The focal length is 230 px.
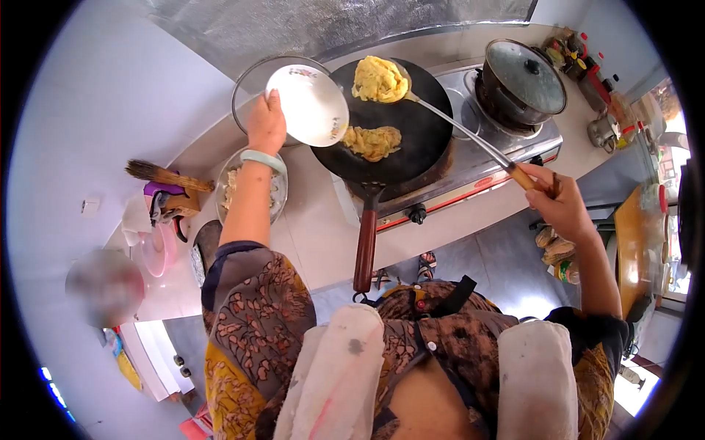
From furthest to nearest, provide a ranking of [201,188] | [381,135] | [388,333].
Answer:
[201,188]
[381,135]
[388,333]

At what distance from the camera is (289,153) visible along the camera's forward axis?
74.0cm

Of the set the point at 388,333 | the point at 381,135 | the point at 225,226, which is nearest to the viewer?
the point at 388,333

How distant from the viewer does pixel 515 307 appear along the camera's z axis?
41.98 inches

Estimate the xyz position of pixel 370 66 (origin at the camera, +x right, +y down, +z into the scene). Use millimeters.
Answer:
(36, -268, 342)

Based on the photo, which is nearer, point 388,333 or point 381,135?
point 388,333

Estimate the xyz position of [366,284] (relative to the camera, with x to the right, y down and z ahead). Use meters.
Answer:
(0.029, 0.125, 0.391)

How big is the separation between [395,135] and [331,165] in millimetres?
172

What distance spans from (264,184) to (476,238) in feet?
3.983

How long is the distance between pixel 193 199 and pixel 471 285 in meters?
1.073

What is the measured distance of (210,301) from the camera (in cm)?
24.2

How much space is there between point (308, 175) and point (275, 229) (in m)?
0.213

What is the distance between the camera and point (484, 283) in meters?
1.069

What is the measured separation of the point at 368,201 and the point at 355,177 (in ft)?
0.209

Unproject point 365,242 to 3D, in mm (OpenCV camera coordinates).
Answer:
(28, 50, 409)

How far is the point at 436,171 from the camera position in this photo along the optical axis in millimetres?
513

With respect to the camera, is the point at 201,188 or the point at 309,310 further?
the point at 201,188

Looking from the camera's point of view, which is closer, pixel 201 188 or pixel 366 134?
pixel 366 134

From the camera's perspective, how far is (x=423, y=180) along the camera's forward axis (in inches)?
20.55

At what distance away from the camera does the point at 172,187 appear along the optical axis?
0.659 m

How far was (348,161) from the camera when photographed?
1.514ft

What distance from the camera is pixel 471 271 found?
111.5cm

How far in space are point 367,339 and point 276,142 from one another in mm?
284
